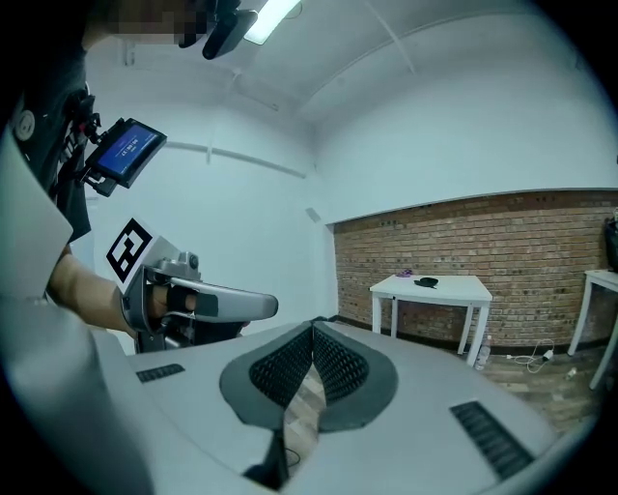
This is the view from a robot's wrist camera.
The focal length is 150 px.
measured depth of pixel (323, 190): 2.0 m
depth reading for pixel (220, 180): 1.2 m
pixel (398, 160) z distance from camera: 1.2 m
